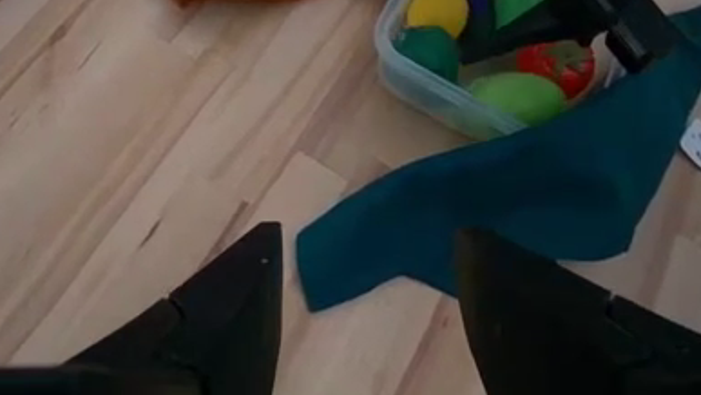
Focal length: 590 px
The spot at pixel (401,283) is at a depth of 40.2 cm.
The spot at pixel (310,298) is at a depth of 38.2 cm.
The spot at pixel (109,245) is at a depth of 36.8 cm.
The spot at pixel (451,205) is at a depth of 38.6 cm.
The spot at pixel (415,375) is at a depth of 38.8 cm.
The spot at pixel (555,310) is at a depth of 7.4 cm.
